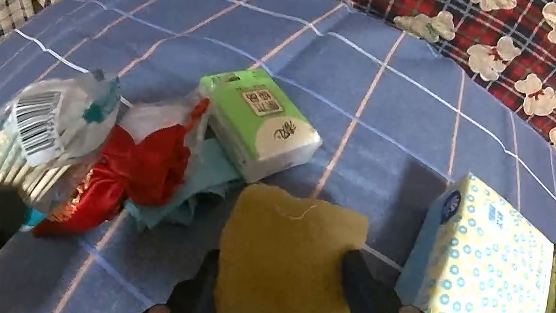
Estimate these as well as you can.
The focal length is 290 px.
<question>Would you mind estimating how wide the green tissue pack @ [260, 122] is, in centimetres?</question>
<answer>~5.0 cm.</answer>
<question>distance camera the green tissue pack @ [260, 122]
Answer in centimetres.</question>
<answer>~15.3 cm.</answer>
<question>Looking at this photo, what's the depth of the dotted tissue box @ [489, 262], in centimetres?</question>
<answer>~10.9 cm.</answer>
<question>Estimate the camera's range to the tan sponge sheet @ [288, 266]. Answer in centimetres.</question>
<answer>~11.2 cm.</answer>
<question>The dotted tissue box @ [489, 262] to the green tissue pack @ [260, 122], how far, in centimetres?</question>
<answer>~14.0 cm.</answer>
